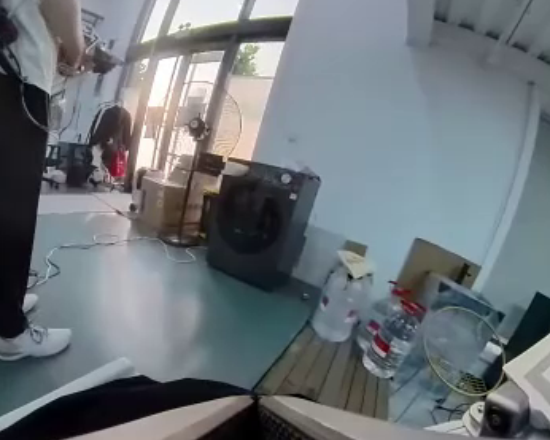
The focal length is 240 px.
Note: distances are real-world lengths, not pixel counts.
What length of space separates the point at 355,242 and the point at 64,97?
6.693 meters

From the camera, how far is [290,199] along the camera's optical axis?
1575 millimetres

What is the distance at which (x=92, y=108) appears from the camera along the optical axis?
3.976 m

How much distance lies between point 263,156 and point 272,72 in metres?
1.209

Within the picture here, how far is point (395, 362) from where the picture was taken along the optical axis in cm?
127.6

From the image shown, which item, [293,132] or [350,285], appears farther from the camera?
[293,132]

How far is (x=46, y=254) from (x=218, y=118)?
2.562 metres

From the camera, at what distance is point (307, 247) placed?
212.7 cm

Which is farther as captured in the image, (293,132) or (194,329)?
(293,132)

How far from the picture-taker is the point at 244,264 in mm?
1732

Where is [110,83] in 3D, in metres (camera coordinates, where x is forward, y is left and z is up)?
(3.849, 2.978, 2.736)

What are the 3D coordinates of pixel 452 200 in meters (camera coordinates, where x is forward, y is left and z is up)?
(1.799, -1.463, 0.219)

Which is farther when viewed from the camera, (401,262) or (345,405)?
(401,262)

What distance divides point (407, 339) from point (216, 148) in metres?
2.942

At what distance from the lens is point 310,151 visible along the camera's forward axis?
229.2 cm

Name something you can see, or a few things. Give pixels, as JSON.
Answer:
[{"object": "bag", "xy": [89, 412]}, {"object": "person", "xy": [11, 110]}]

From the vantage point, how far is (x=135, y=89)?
149.81 inches

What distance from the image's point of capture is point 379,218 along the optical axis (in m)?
2.046
